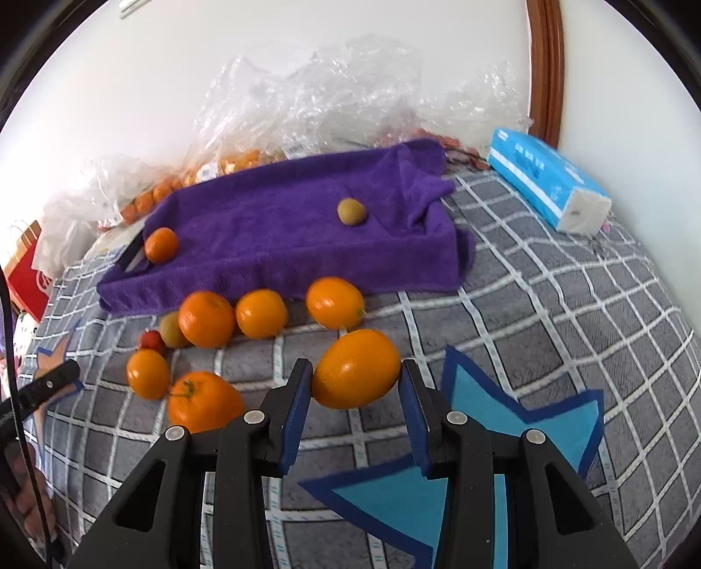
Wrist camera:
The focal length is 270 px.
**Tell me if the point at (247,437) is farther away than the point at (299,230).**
no

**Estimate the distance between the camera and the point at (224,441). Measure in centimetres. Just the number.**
6.1

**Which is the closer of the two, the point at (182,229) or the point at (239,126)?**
point at (182,229)

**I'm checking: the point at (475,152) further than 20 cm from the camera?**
yes

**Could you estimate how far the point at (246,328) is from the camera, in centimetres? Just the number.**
15.5

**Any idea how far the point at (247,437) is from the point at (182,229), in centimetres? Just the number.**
31.7

